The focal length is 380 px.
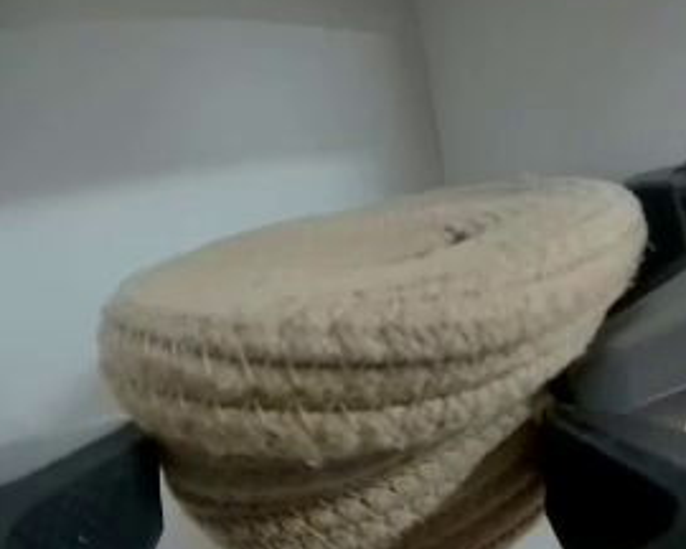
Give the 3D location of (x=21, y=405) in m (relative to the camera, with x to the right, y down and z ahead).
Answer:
(-0.199, 0.084, 0.195)

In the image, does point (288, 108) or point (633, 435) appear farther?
point (288, 108)

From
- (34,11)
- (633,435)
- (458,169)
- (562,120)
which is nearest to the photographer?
(633,435)

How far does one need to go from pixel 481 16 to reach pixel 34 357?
16.13 inches

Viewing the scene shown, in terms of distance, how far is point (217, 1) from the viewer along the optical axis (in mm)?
227

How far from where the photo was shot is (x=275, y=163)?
0.273 meters

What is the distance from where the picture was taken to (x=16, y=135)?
0.176m

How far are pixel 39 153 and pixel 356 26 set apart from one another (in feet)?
0.862

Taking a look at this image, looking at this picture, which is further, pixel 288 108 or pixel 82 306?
pixel 288 108

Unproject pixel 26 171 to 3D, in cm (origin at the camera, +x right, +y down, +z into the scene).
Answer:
(-18.5, -5.7, 18.4)

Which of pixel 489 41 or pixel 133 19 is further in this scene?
pixel 489 41

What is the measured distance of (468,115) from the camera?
1.021 feet

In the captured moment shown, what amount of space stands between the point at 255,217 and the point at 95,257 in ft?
0.362

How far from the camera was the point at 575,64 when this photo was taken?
0.223 meters

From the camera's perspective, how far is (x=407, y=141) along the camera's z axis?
0.338 m

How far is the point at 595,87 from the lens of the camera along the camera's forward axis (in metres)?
0.218

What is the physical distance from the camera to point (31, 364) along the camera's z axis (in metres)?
0.198

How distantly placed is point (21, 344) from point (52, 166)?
4.25 inches

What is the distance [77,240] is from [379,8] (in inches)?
12.22

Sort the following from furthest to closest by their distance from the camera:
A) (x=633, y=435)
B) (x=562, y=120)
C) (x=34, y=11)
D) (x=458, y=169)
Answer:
(x=458, y=169)
(x=562, y=120)
(x=34, y=11)
(x=633, y=435)

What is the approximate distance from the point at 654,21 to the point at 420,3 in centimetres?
21.2

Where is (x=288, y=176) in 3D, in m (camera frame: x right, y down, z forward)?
(-0.042, -0.073, 0.280)

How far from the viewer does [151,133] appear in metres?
0.222
